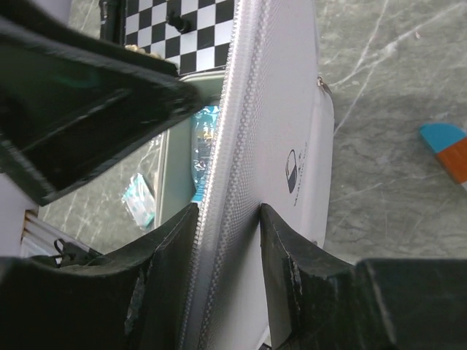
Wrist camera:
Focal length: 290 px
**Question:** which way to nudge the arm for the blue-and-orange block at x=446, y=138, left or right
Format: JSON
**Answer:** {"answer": "right"}

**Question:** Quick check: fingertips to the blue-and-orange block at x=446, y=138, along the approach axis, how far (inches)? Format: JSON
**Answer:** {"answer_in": 5.5}

